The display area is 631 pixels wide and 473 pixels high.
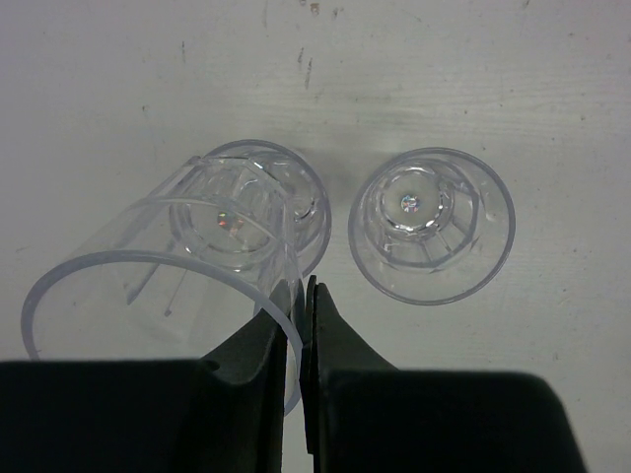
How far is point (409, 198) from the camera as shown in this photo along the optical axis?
28.0 cm

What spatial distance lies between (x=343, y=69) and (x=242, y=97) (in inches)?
2.94

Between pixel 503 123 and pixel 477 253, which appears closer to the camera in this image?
pixel 503 123

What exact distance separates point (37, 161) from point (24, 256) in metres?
0.091

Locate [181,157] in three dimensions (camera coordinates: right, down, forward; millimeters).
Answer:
(-107, -63, 294)

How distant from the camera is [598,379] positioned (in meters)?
0.302

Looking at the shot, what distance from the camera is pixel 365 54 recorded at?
0.844 ft

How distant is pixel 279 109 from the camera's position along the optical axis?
0.275 meters

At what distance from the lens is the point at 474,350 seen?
1.011ft

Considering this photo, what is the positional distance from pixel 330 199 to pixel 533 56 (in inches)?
6.41

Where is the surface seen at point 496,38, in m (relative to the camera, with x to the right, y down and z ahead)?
(0.112, -0.129, 0.245)

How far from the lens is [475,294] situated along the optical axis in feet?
0.968

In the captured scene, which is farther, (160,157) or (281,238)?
(160,157)

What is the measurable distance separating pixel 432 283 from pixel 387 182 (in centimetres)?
8.6

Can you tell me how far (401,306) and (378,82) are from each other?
169mm

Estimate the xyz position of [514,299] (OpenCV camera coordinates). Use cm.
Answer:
(14.7, 4.5, 29.2)

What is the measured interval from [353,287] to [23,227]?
29.0cm

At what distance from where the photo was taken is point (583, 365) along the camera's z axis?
11.81 inches

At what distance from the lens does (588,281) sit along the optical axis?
28.1cm

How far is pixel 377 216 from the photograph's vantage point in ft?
0.943
